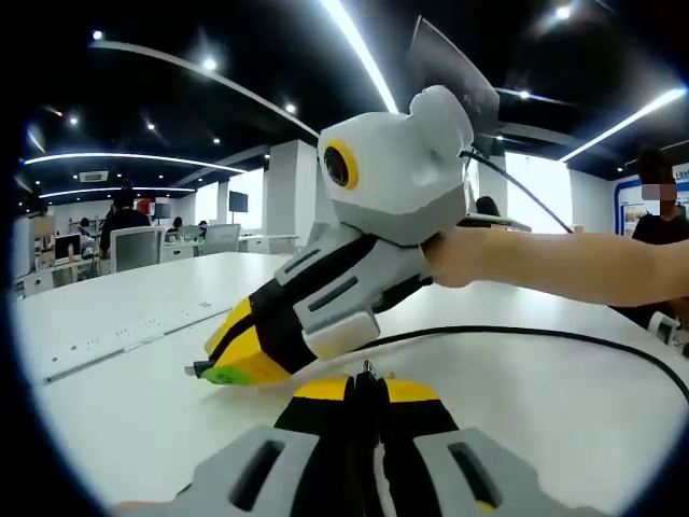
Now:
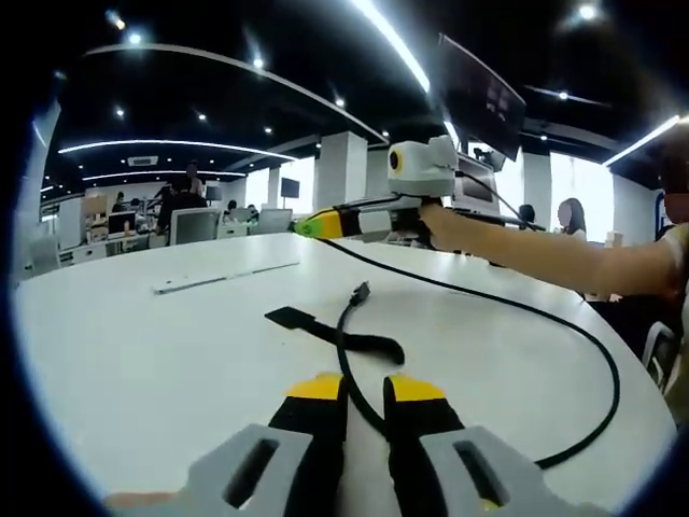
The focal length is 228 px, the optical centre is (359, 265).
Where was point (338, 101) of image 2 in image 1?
[288, 107]
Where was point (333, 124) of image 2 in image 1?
[282, 133]
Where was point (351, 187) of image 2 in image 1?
[300, 200]
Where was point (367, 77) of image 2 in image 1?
[321, 80]
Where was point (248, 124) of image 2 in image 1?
[197, 134]
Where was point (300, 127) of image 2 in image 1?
[249, 137]
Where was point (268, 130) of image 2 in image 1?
[217, 141]
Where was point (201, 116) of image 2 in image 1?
[151, 126]
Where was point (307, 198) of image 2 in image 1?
[256, 212]
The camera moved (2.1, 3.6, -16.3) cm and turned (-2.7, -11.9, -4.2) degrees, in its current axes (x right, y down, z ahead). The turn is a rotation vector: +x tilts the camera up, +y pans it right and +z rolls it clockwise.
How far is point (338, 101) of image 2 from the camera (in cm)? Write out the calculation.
Match in image 1: (288, 107)
Lens distortion: too large to triangulate
Depth ~ 278.0 cm
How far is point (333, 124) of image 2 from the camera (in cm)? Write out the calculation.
Match in image 1: (282, 133)
Lens distortion: too large to triangulate
Depth ~ 372.0 cm
